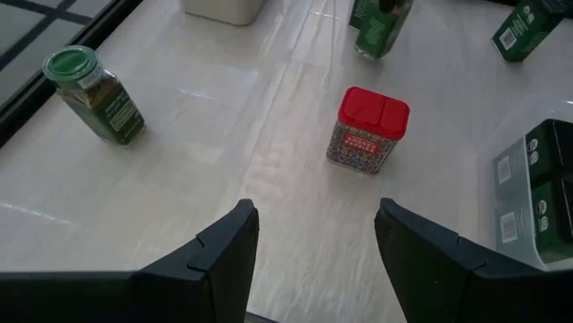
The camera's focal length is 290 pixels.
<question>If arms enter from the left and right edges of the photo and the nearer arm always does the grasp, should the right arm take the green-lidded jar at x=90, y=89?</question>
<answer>no</answer>
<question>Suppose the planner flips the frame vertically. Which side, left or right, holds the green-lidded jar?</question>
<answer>left</answer>
